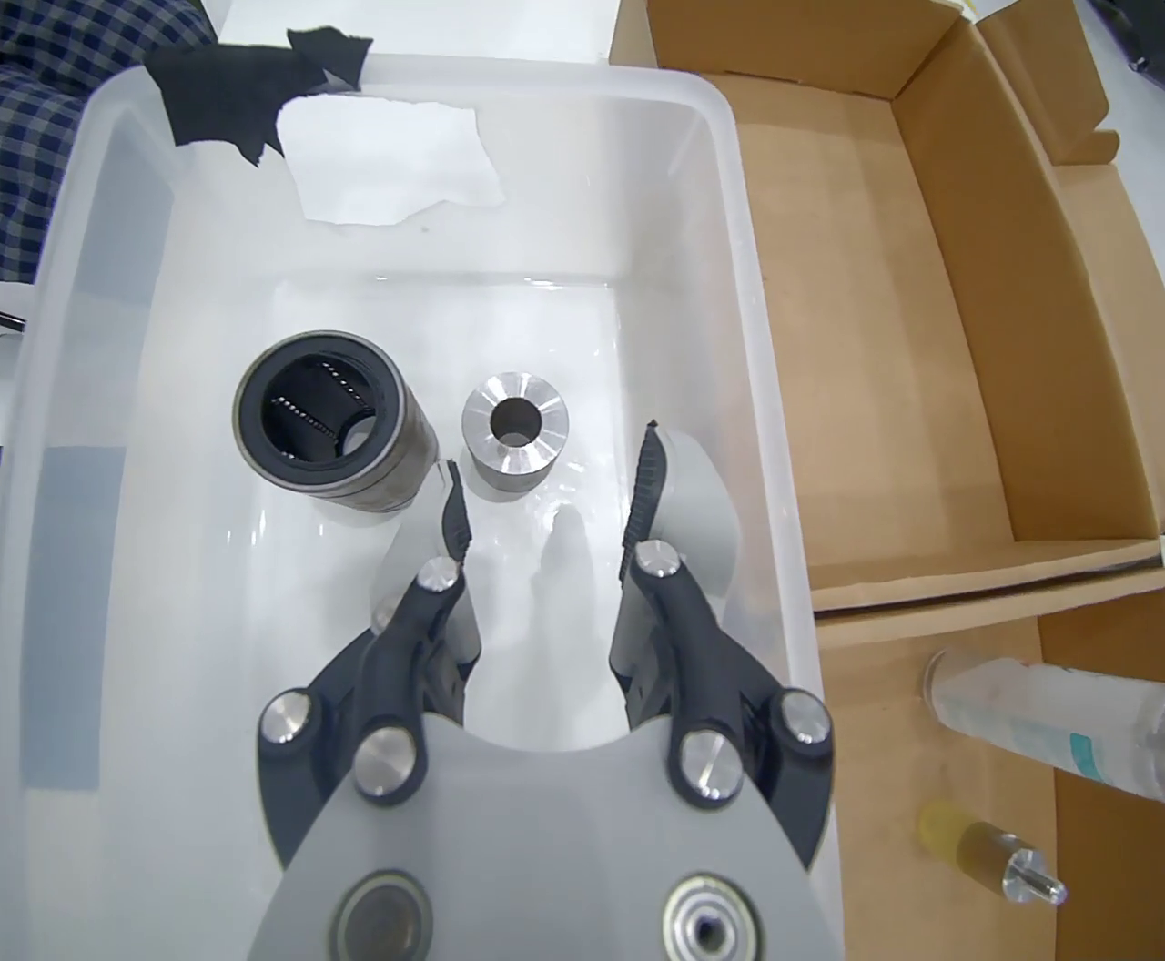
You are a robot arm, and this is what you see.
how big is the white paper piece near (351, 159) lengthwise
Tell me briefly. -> 71 mm or so.
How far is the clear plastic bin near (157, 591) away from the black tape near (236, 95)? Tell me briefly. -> Around 179 mm.
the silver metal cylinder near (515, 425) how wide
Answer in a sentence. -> It's about 39 mm across.
